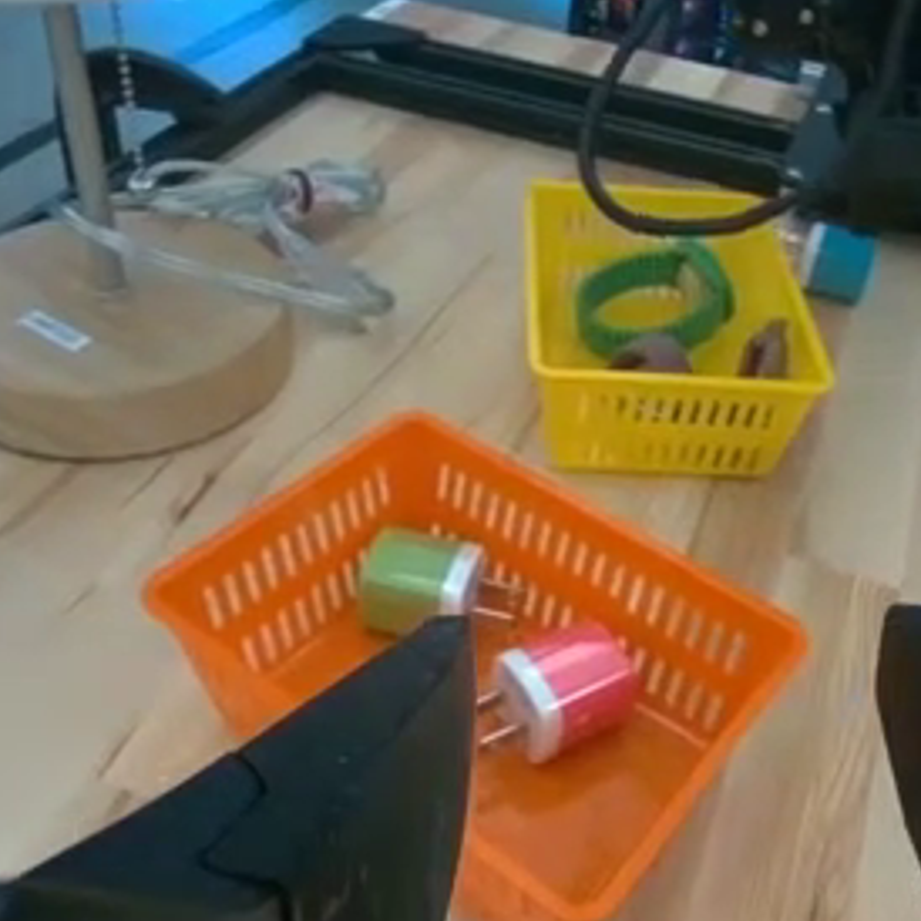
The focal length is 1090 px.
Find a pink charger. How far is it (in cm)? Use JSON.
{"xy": [566, 673], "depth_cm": 31.9}
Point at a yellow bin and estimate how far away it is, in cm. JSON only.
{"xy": [707, 421], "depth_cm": 41.9}
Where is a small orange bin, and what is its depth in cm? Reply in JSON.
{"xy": [579, 811], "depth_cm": 31.7}
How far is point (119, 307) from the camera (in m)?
0.434
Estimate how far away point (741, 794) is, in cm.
33.1
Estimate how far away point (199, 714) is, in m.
0.331
